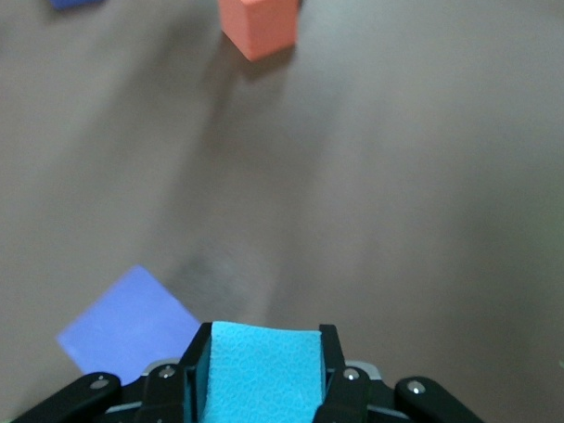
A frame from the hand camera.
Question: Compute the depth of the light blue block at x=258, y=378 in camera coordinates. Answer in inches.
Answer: ~5.3in.

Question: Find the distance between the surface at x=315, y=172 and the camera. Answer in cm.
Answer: ~31.5cm.

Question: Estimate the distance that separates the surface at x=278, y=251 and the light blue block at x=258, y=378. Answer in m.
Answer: ~0.152m.

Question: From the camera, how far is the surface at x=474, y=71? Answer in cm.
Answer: ~37.5cm.

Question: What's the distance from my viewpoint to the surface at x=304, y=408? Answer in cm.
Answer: ~12.9cm.

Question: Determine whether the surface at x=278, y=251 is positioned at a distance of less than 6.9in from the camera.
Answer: No.

